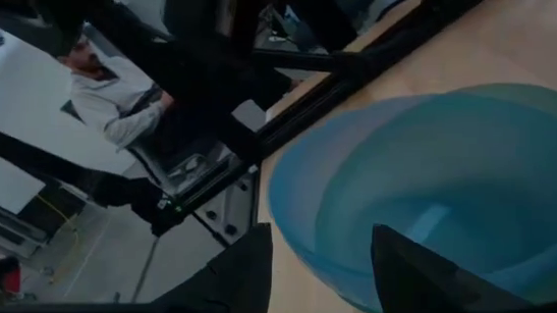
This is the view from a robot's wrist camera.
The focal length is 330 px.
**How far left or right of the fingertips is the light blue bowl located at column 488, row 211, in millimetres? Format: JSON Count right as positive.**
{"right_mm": 115}

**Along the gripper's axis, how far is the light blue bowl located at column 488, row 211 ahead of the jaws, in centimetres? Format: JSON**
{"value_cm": 9.0}

